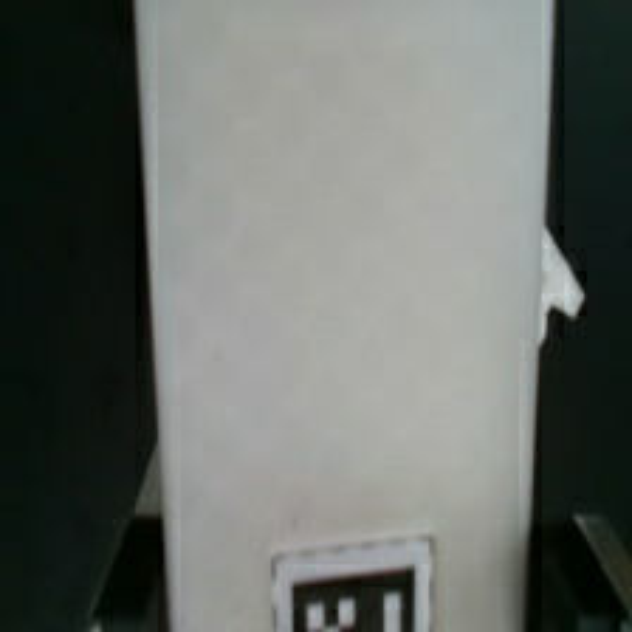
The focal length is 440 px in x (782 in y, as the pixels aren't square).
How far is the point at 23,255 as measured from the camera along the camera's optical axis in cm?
21.0

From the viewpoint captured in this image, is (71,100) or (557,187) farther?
(557,187)

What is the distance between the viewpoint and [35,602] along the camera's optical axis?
0.23 metres

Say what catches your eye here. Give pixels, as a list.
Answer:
- cabinet panel (339,283)

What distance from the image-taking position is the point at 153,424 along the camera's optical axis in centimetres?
22.9

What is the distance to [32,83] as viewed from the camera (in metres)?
0.20

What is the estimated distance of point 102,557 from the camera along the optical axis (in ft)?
0.77

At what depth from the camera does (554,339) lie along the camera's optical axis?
0.26 m

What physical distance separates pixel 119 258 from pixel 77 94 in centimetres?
4.5

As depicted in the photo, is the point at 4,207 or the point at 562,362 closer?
the point at 4,207

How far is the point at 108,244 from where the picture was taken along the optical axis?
21.5cm

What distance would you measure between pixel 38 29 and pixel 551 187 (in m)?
0.26

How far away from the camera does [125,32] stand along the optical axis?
0.672ft

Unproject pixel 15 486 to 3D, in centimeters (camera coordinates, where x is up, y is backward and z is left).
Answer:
(-4.9, -22.3, 15.3)

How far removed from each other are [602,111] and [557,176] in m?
0.03

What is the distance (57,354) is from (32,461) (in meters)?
0.03

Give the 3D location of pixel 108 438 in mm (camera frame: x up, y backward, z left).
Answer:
(-36, -227, 107)
